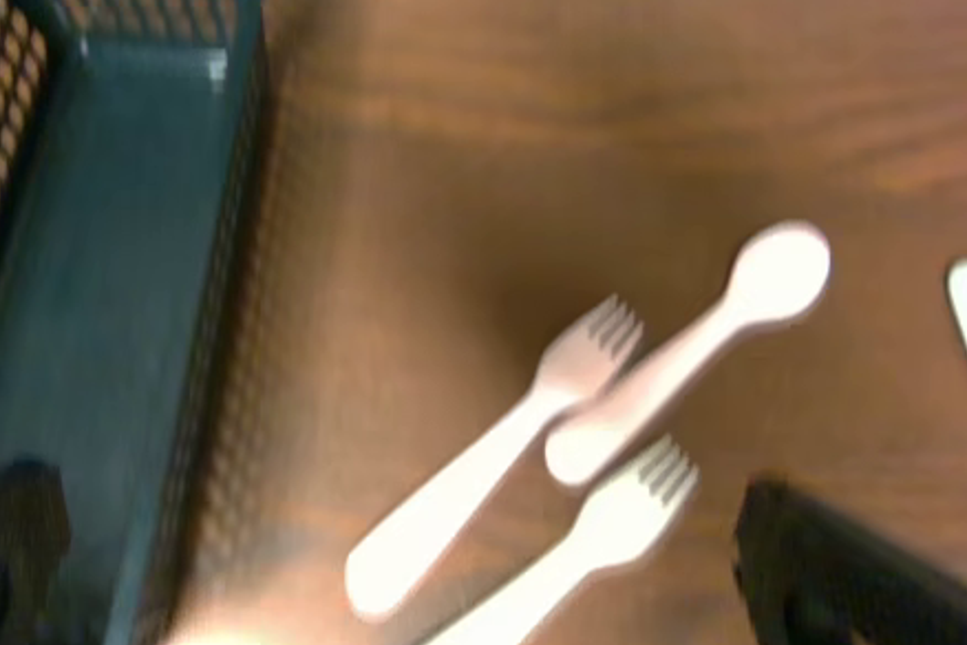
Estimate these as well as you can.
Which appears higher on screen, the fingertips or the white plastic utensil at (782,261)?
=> The white plastic utensil at (782,261)
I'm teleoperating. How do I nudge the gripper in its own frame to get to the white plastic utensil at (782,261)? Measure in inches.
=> 6.7 inches to the right, 2.4 inches down, 8.6 inches forward
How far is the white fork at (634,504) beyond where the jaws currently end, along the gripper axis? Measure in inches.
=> 5.7 inches
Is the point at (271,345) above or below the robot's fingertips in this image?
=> Above
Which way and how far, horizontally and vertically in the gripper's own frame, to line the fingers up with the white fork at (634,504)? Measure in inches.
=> 3.7 inches to the right, 5.3 inches down
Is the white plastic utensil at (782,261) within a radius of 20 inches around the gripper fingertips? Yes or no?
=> Yes
